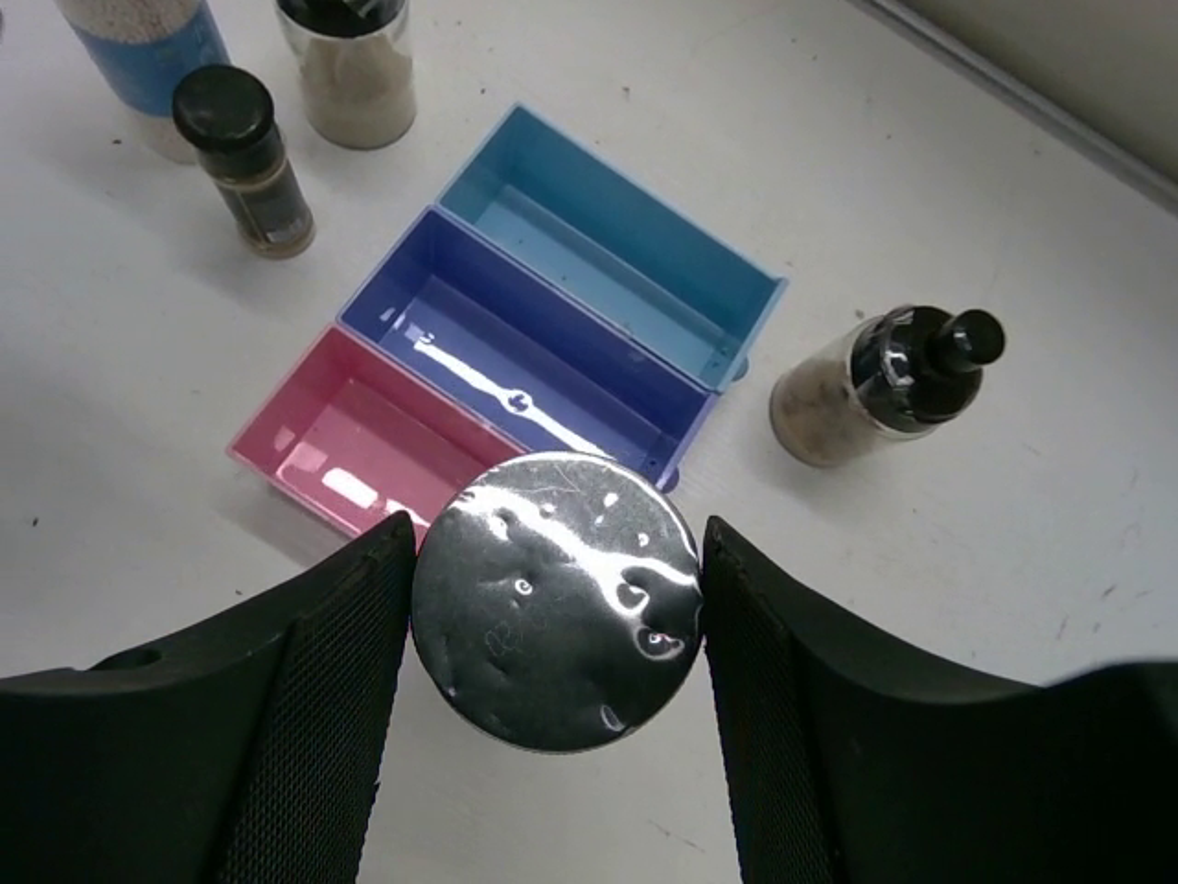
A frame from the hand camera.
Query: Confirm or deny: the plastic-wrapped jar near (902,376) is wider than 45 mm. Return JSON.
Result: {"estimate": true}
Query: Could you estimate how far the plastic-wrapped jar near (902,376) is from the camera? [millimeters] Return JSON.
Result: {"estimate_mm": 326}
